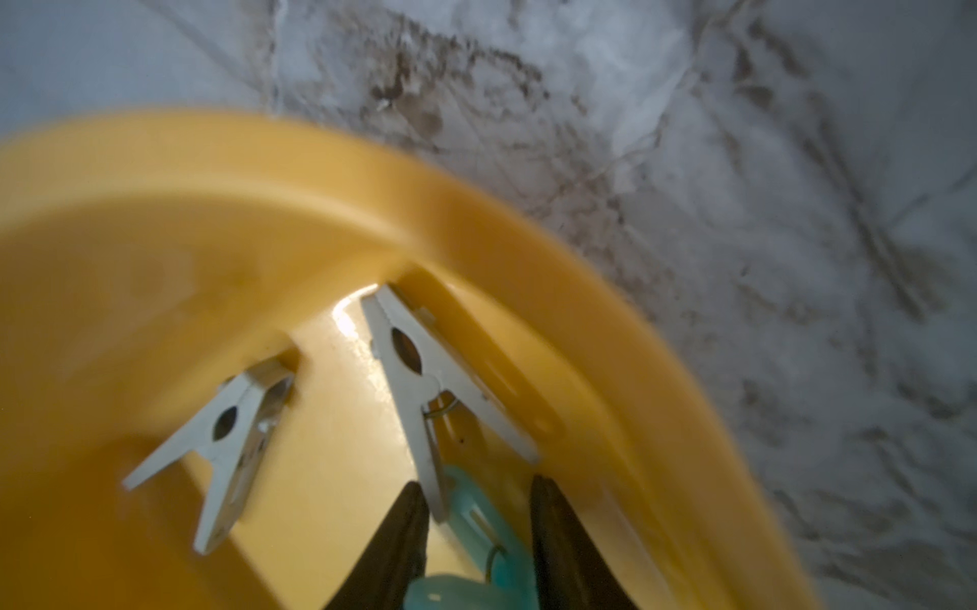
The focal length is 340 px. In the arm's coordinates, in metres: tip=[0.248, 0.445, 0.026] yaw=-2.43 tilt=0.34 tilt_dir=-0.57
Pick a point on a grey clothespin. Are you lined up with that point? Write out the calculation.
Grey clothespin: at (229, 433)
Spot straight below the gripper: (483, 498)
Error right in the image ~ -0.069 m
Error up in the image ~ 0.017 m
Image right, in the arm's axes = (cos(yaw), sin(yaw)) = (cos(-2.43), sin(-2.43)) = (-0.757, -0.653)
Image up, in the arm's axes = (-sin(yaw), cos(yaw)) = (0.653, -0.757)
Move = error right * image right + error up * image up = -0.069 * (-0.757, -0.653) + 0.017 * (0.653, -0.757) = (0.063, 0.032) m
Goal = tip + move = (0.248, 0.445) + (0.063, 0.032) = (0.311, 0.477) m
Distance to move = sqrt(0.063**2 + 0.032**2) = 0.071 m
Lined up (within 0.02 m)? 0.071 >= 0.02, so no
